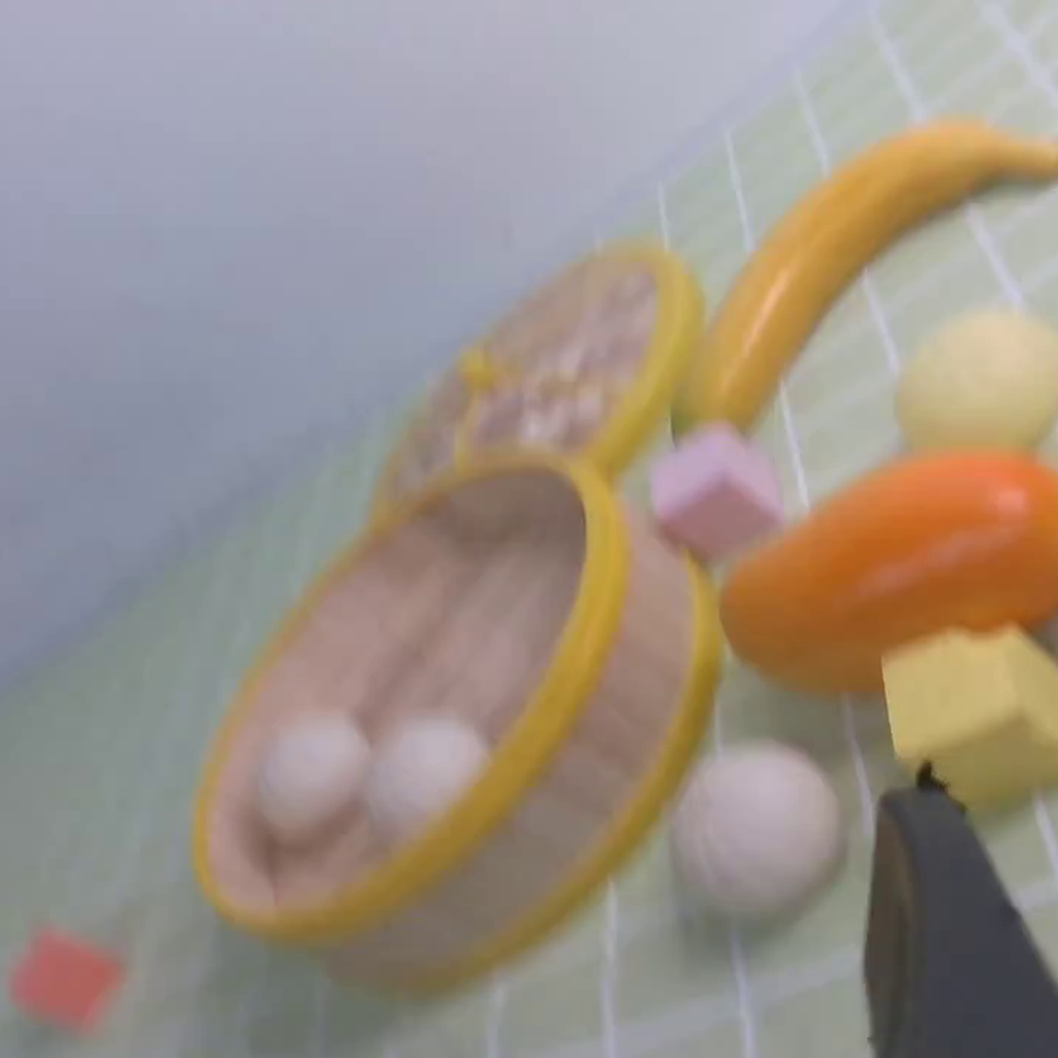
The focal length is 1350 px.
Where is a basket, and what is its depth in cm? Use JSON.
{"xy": [514, 613], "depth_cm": 53.4}
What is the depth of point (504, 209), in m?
0.810
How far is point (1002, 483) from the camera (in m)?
0.355
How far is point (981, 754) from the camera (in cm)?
34.4
